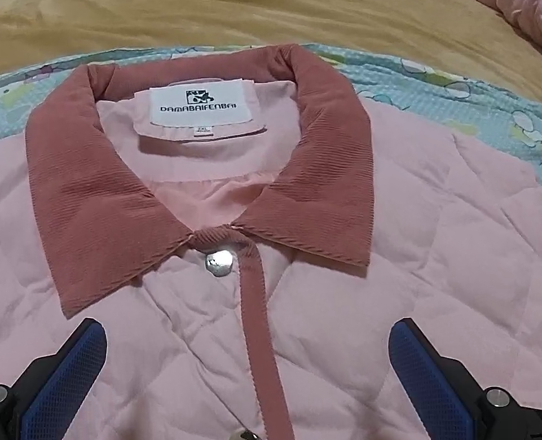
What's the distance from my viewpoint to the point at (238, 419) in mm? about 138 mm
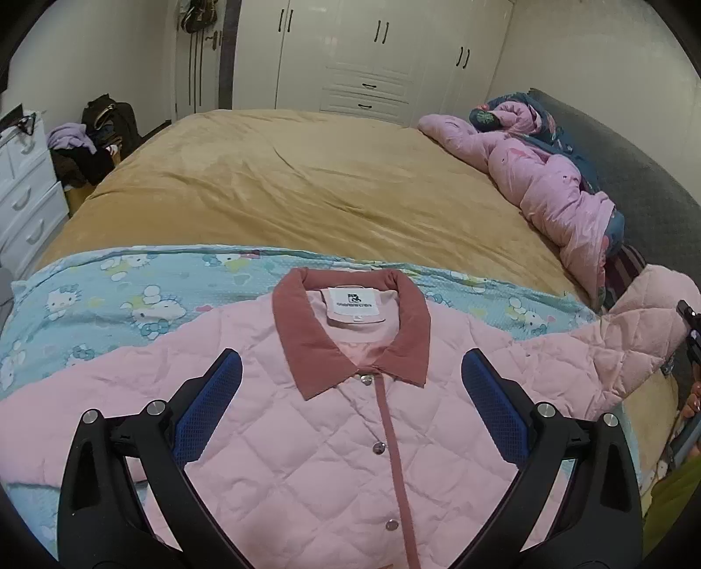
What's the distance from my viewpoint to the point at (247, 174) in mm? about 681 mm
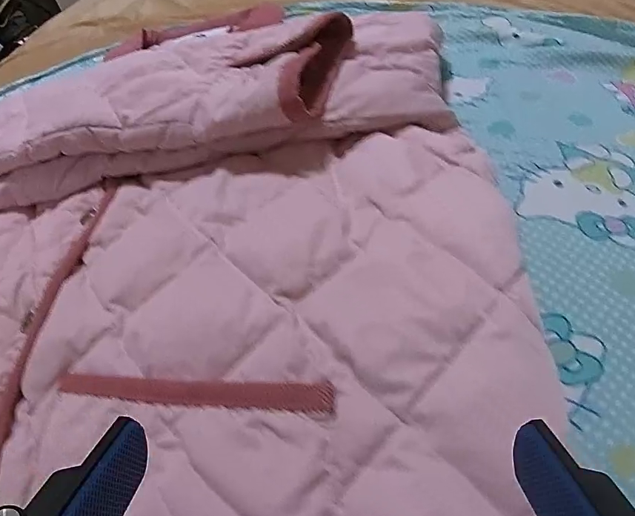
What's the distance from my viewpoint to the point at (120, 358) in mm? about 208 mm
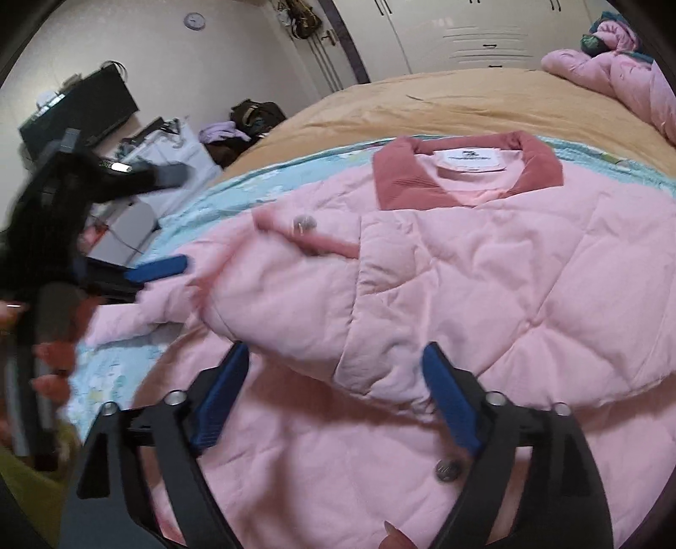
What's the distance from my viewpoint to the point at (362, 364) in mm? about 125 mm
